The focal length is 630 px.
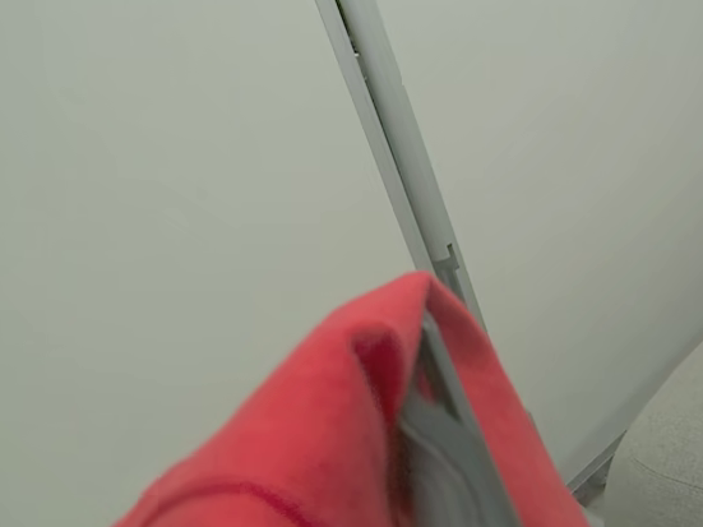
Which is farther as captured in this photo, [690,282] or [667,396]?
[690,282]

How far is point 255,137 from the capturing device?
0.646 meters

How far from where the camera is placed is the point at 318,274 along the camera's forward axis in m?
0.686

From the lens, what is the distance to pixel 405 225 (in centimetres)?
74.8

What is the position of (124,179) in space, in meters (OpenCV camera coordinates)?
(-0.202, -0.076, 0.579)

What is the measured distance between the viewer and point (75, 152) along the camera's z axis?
1.829 feet

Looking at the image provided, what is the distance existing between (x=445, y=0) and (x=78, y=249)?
1.713 feet

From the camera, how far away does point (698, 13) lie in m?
1.094

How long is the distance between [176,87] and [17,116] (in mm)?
139

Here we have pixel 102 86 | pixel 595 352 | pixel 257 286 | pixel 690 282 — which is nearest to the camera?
pixel 102 86

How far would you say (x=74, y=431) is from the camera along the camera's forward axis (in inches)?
21.88

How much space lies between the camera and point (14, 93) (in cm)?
53.3

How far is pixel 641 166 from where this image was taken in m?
1.004

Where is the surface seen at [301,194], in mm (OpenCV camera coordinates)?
(-51, -74, 674)

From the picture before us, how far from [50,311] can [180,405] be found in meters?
0.144

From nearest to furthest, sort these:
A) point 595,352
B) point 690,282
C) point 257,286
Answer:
1. point 257,286
2. point 595,352
3. point 690,282

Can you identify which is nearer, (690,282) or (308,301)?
(308,301)

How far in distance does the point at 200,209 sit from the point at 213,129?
0.080 m

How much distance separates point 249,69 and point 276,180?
0.371 ft

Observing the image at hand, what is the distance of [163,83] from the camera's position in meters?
0.597

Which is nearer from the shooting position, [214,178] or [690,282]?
[214,178]

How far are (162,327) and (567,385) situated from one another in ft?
1.989

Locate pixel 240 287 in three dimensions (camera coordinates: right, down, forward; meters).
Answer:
(-0.110, 0.024, 0.638)
